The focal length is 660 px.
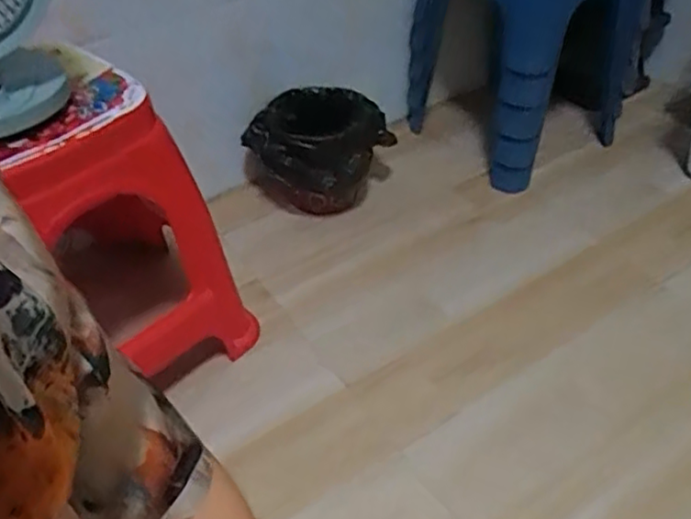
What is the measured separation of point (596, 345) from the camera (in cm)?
105.2

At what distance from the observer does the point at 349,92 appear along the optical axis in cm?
127.1

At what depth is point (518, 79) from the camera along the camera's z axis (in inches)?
44.86

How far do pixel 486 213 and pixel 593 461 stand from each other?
52.7cm

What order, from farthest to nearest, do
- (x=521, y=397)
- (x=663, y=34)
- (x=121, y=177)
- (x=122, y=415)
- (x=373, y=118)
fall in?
(x=663, y=34), (x=373, y=118), (x=521, y=397), (x=121, y=177), (x=122, y=415)

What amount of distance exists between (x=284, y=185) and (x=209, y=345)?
0.367 m

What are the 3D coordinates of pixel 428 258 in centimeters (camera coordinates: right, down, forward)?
(15.4, -0.2, 122.9)

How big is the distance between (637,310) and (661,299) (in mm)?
46

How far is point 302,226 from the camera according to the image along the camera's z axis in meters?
1.298

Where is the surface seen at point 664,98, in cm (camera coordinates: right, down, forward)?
(68.7, -34.6, 142.9)

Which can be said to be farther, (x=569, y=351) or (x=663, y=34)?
(x=663, y=34)

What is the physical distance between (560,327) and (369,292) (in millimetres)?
335

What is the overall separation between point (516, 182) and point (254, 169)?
0.509 meters

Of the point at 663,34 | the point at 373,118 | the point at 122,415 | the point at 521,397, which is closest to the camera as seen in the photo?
the point at 122,415

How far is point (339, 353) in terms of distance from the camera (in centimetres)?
103.9

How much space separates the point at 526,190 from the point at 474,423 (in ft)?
1.784

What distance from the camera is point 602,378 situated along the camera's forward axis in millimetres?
1008

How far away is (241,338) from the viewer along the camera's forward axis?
3.461ft

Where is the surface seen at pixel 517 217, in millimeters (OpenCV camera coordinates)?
(329, -81, 1265)

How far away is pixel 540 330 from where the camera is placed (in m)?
1.057

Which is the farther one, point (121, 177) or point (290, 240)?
point (290, 240)

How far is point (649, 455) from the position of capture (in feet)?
3.017
